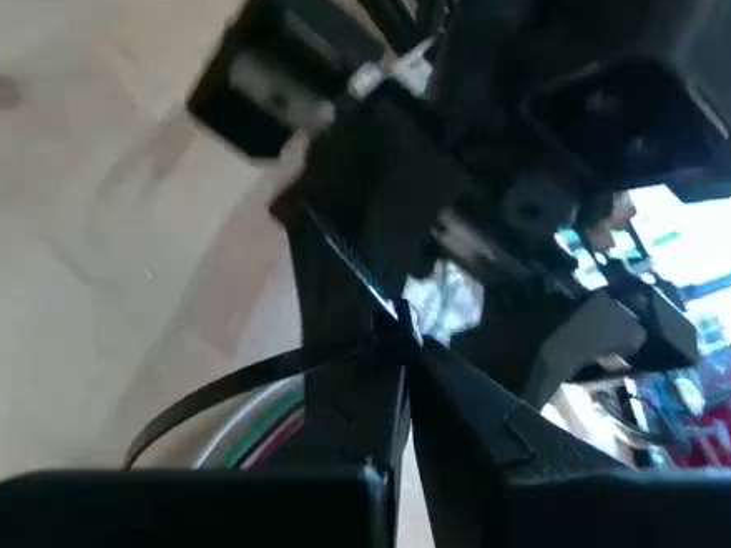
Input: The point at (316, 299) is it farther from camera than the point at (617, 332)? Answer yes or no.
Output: No.
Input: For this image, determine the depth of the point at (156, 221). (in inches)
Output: 7.4 inches.
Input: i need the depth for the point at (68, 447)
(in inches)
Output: 5.3 inches.
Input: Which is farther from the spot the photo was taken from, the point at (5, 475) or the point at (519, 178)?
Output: The point at (519, 178).
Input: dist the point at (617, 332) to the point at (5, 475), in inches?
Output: 6.4 inches.
